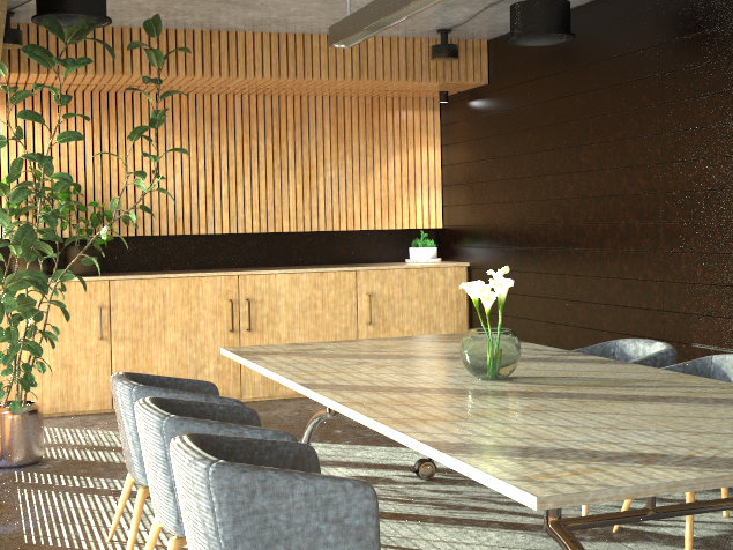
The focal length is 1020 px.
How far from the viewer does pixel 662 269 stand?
778 centimetres

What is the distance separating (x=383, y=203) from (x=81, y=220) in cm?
325

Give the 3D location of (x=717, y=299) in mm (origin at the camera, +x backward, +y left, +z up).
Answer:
(-7224, -2422, -168)

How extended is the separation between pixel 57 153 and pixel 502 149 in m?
4.33

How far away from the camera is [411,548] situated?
5420 mm

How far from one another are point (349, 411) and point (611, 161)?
4.74 metres

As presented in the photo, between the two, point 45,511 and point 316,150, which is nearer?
point 45,511

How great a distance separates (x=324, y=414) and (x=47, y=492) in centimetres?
200

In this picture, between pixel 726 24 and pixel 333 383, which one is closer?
pixel 333 383

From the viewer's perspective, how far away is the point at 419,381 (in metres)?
4.99

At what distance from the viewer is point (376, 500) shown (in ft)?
11.5

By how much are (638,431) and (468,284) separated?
4.89 ft

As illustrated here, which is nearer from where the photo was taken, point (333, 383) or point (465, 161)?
point (333, 383)

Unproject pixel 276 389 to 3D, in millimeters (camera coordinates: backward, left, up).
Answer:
(-10063, 887, -1125)

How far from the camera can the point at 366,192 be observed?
10964mm

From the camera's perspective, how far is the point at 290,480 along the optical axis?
11.2ft

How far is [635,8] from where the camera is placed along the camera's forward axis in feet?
26.0

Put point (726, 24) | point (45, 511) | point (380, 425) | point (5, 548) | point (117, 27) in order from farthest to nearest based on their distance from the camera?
point (117, 27) > point (726, 24) > point (45, 511) > point (5, 548) > point (380, 425)

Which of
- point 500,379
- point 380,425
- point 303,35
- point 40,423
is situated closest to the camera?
point 380,425

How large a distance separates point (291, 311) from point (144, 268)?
63.0 inches

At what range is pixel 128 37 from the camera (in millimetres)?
8892

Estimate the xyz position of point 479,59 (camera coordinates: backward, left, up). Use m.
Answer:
(-10.12, -1.12, 2.13)

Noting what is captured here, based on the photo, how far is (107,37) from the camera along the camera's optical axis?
8.83 m
